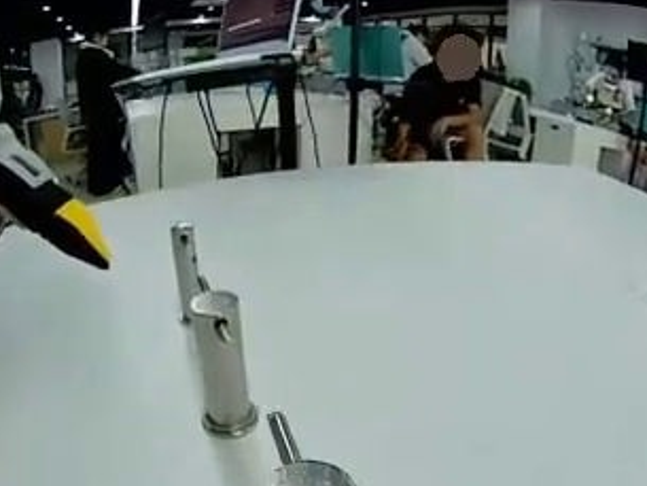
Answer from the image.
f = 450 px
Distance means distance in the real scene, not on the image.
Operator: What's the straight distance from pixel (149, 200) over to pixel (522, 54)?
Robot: 19.3 ft.
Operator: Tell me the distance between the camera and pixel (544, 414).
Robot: 0.7 ft.
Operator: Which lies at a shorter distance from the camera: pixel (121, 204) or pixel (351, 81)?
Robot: Pixel (121, 204).
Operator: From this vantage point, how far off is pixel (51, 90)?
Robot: 14.6 ft.
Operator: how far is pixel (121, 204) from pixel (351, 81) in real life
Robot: 5.0 ft.
